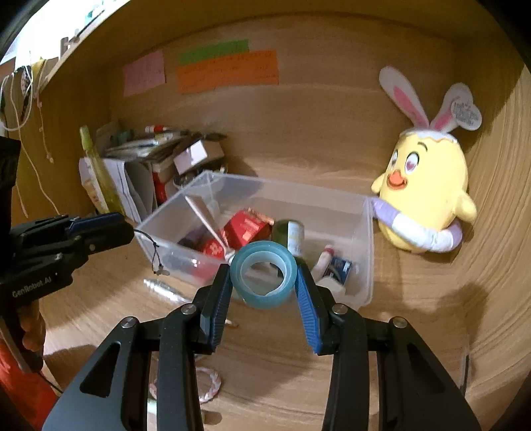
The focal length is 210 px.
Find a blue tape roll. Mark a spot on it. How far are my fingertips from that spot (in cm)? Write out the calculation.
Where the fingertips would meet: at (263, 277), depth ≈ 12.9 cm
Blue tape roll: at (257, 252), depth ≈ 12.2 cm
Ahead = object depth - fingertip depth = 12.2 - 12.9 = -0.7 cm
Right of the fingertips ≈ -0.4 cm
Down from the fingertips ≈ -1.8 cm
Straight-line distance = √(ahead² + right² + down²) = √((-0.7)² + (-0.4)² + (-1.8)²) = 2.0 cm
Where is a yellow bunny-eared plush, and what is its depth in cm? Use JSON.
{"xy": [424, 180], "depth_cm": 18.2}
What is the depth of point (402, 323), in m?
0.06
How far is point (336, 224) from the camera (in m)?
0.29
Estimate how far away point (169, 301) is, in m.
0.22
